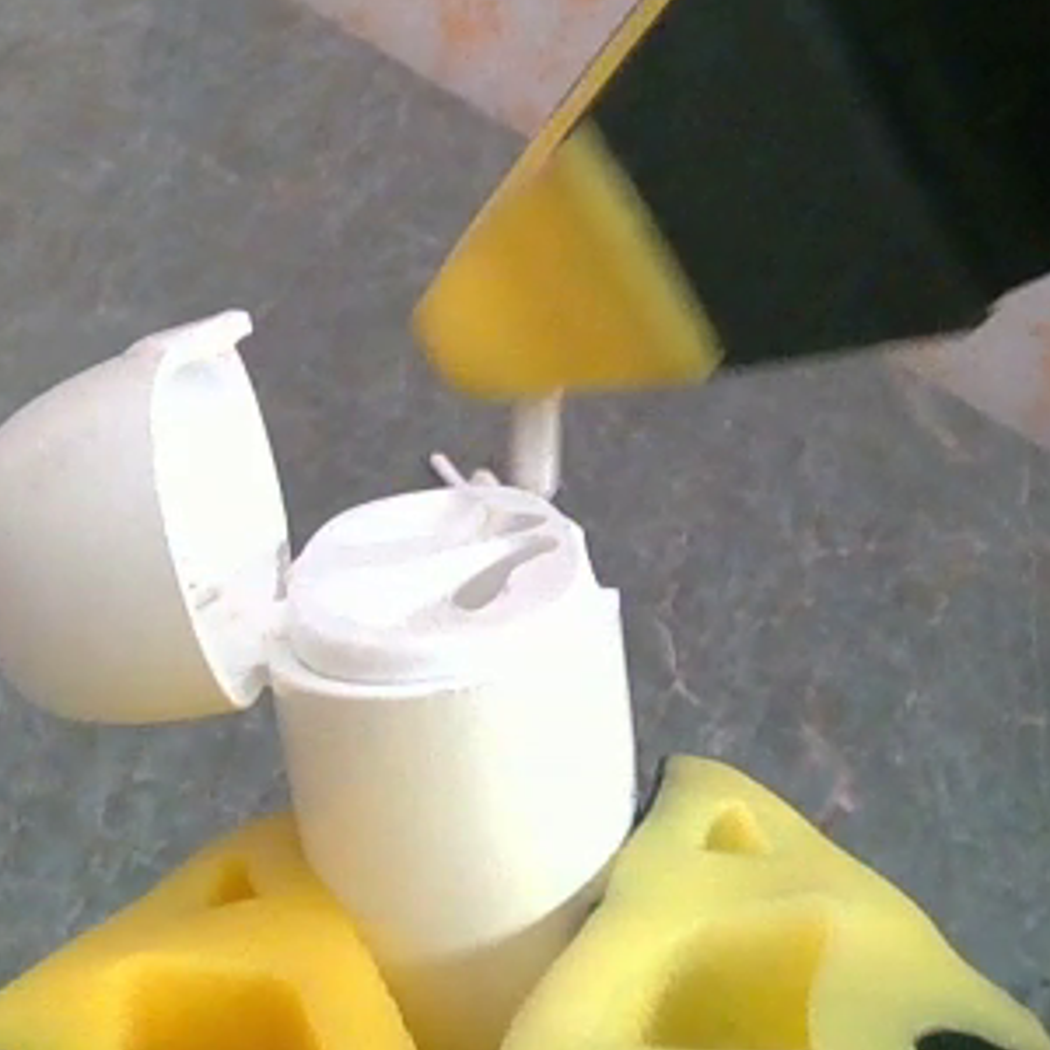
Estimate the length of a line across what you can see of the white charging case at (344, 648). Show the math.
Physical size ≈ 4.1 cm
Edges: (63, 387), (598, 885)
Size in pixels = √((598 - 63)² + (885 - 387)²) = 731 px
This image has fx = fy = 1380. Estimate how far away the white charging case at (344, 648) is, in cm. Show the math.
Depth = focal length × physical size / size in pixels = 1380 × 4.1 / 731 = 7.7 cm
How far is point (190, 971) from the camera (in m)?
0.07
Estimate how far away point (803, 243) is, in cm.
16.4
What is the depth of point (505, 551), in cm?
8.5
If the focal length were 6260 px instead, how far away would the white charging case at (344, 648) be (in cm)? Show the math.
Depth = focal length × physical size / size in pixels = 6260 × 4.1 / 731 = 35.1 cm
